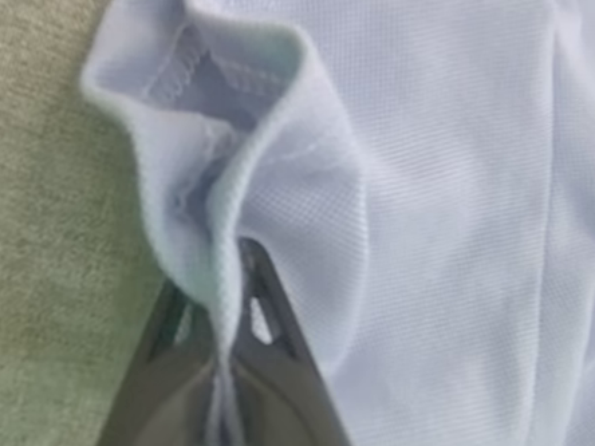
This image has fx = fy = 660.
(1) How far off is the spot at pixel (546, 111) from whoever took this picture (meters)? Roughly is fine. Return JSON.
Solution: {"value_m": 0.16}
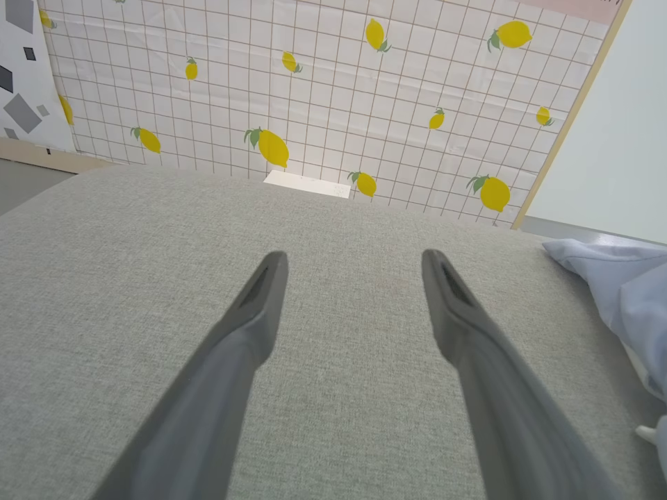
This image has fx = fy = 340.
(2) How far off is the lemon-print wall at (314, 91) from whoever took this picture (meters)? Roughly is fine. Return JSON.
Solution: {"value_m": 0.78}
